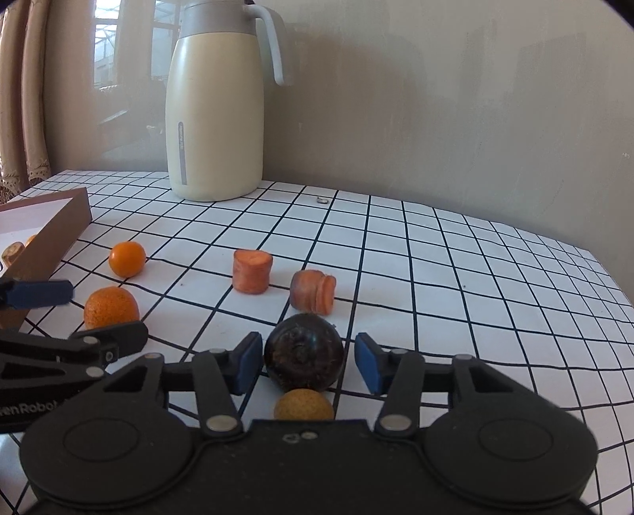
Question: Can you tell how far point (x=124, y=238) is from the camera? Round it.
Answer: 28 cm

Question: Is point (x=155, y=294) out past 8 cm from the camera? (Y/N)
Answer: Y

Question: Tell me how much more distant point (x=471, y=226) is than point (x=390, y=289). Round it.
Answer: 13 cm

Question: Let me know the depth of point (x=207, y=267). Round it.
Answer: 24 cm

